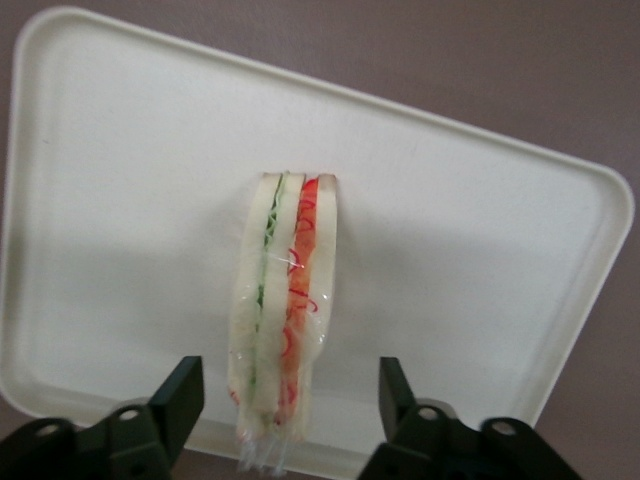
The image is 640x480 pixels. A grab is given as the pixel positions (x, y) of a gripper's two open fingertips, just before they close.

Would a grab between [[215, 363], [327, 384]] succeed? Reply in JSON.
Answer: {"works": true}

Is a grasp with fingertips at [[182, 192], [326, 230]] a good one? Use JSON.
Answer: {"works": false, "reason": "finger_hits_object"}

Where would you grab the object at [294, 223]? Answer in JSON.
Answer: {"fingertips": [[216, 292], [349, 306]]}

